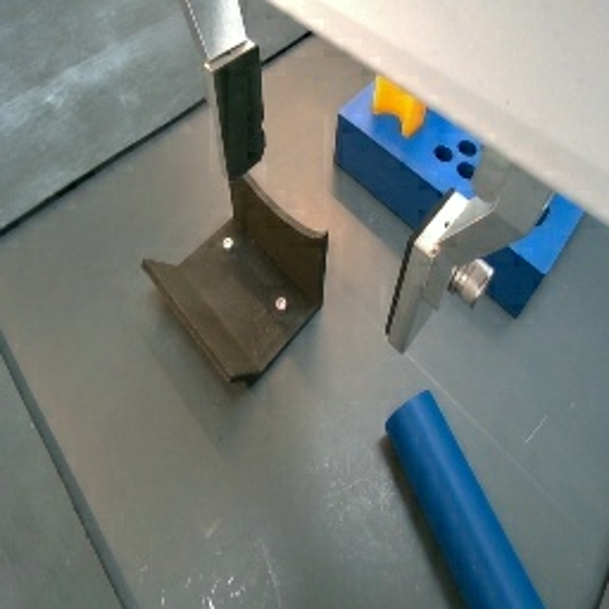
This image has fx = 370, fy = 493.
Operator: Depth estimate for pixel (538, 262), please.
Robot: Approximately 30.5 centimetres
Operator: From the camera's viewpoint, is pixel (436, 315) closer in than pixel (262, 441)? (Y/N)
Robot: N
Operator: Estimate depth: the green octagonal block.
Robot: Not visible
